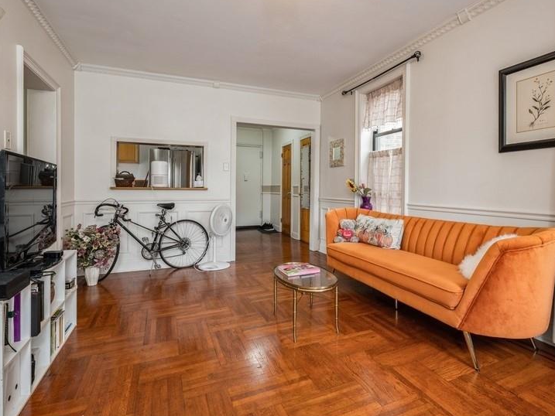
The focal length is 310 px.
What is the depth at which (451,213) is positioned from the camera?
2831mm

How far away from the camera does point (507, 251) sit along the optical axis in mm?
1677

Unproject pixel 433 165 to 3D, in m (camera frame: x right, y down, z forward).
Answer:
(1.54, -0.42, 3.00)

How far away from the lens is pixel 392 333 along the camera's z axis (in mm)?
2276

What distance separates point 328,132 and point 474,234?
9.50 feet

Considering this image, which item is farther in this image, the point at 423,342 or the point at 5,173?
the point at 423,342

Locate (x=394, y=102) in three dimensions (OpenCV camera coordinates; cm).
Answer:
(138, -124, 360)

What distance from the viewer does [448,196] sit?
2864mm

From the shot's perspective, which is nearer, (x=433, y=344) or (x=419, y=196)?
(x=433, y=344)

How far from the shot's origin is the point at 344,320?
249 centimetres

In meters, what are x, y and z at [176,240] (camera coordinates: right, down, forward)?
(-1.33, 0.44, 4.12)

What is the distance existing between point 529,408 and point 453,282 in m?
0.69

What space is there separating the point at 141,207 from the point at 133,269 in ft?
2.64

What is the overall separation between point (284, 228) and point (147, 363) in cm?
531

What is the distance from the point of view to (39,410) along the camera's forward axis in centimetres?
150

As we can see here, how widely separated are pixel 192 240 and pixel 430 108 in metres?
3.31

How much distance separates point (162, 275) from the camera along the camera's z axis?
3.81 meters

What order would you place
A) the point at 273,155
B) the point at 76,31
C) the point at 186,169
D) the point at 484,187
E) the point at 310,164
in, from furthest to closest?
the point at 273,155, the point at 310,164, the point at 186,169, the point at 76,31, the point at 484,187

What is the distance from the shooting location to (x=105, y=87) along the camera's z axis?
3.89 meters

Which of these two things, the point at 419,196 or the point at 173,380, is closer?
the point at 173,380

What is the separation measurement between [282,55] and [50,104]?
2475 mm

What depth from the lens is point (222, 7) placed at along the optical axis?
8.50 feet

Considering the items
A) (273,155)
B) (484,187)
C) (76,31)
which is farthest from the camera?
(273,155)
